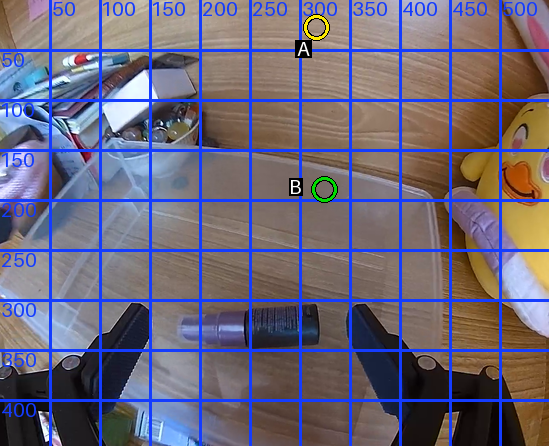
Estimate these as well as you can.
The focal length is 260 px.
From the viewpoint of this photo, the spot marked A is 18.8 centimeters away.
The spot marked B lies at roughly 17.3 centimeters from the camera.
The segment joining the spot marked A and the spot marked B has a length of 15.2 centimeters.
